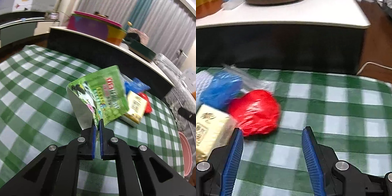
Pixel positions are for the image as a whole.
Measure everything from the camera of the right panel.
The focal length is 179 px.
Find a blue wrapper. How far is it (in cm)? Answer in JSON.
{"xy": [221, 89], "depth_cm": 23.4}
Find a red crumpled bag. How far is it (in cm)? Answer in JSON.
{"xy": [256, 112], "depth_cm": 23.5}
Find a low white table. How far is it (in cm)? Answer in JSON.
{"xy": [272, 15], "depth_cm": 28.9}
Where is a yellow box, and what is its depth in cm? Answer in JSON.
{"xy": [208, 128], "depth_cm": 20.5}
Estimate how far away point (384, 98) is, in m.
0.251
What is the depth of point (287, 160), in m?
0.204
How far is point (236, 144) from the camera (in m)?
0.102
